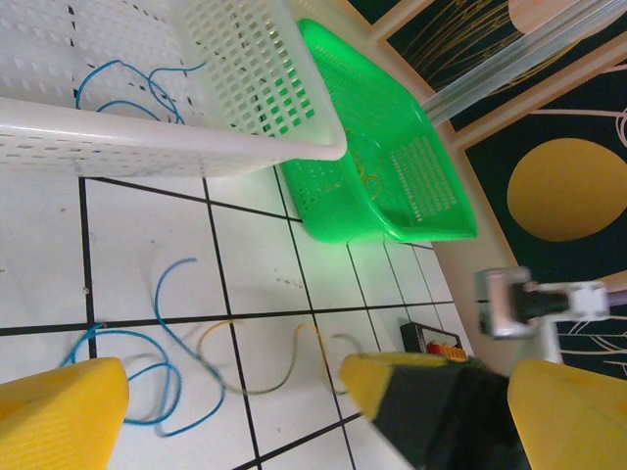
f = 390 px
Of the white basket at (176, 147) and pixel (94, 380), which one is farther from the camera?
the white basket at (176, 147)

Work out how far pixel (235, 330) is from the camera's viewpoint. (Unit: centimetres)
about 29.3 centimetres

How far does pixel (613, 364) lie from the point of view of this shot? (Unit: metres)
about 0.586 metres

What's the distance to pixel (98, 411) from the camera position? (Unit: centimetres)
about 8.3 centimetres

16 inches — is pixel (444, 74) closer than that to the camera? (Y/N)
N

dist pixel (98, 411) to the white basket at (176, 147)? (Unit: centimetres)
about 12.9 centimetres

